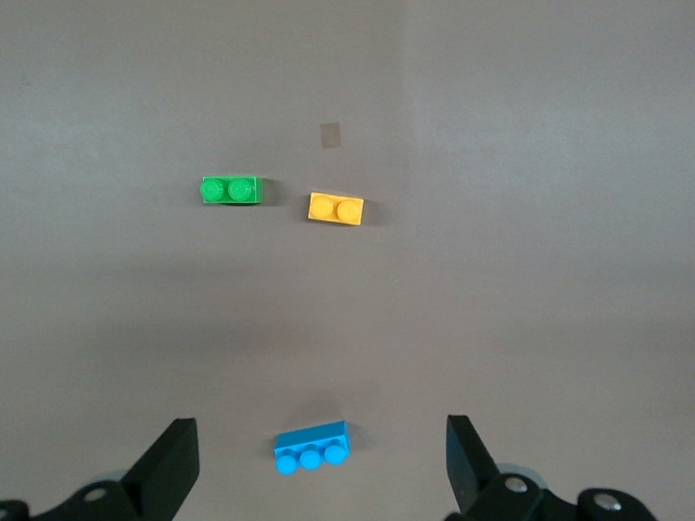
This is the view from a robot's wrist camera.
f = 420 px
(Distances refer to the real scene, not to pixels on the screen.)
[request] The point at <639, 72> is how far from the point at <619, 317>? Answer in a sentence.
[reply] The real-world distance between the point at <619, 317> and the point at <639, 72> is approximately 0.308 m.
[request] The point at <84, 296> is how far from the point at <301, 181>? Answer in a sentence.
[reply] The real-world distance between the point at <301, 181> and the point at <84, 296> is approximately 0.323 m.
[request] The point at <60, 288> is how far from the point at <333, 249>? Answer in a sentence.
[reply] The real-world distance between the point at <333, 249> and the point at <60, 288> is approximately 0.361 m.
